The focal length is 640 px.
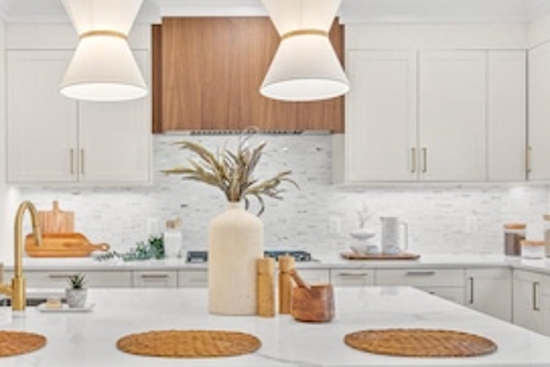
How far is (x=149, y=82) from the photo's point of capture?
4.18m

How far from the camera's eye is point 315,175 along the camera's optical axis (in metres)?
4.70

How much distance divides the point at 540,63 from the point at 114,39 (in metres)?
3.26

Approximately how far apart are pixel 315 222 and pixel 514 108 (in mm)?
1506

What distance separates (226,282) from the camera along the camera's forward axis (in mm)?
2046

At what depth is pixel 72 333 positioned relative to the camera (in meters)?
1.74

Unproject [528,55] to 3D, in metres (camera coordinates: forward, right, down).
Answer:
(4.56, 1.65, -0.84)

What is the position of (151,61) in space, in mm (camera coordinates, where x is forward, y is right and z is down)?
(4201, -824, -796)

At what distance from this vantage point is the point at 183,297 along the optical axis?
2.43 meters

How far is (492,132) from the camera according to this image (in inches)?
178

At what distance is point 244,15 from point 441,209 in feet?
6.46

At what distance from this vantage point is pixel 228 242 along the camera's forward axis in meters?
2.04

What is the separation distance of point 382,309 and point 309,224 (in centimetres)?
246

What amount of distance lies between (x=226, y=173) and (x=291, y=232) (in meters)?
2.57

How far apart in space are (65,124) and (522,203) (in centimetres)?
324

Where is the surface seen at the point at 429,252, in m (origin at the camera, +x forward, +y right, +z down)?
(4.73, 1.07, 0.50)

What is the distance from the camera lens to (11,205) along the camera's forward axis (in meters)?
4.10

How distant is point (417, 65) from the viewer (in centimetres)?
447
